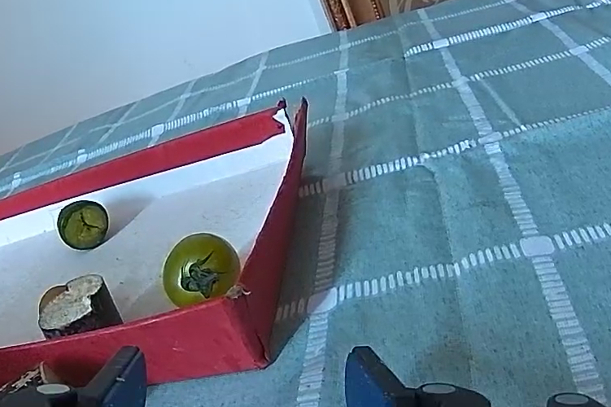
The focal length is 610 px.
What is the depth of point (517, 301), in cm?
19.0
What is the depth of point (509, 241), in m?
0.219
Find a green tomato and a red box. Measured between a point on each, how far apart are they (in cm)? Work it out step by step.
Green tomato: at (200, 269), depth ≈ 24.1 cm
Red box: at (222, 334), depth ≈ 20.9 cm
Gap across the image ≈ 2.3 cm
Depth gap = 24.1 - 20.9 = 3.2 cm
Distance = sqrt(gap across the image^2 + depth gap^2) = sqrt(2.3^2 + 3.2^2) = 3.9 cm
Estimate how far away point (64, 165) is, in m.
0.586
